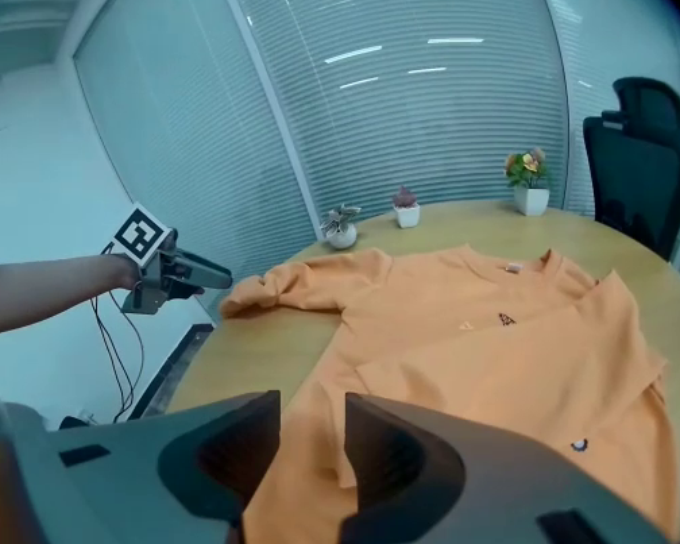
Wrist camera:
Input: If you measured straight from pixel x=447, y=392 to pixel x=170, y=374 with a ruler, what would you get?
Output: Approx. 70.5 inches
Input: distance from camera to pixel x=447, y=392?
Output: Approx. 5.2 inches
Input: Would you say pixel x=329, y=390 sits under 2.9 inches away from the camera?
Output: No
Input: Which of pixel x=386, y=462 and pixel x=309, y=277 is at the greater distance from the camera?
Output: Pixel x=309, y=277
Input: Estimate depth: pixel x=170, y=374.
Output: Approx. 43.4 inches
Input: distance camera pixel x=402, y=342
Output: Approx. 8.2 inches
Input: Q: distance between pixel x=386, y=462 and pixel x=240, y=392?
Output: Approx. 7.9 inches
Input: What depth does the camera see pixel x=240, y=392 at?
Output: Approx. 7.7 inches
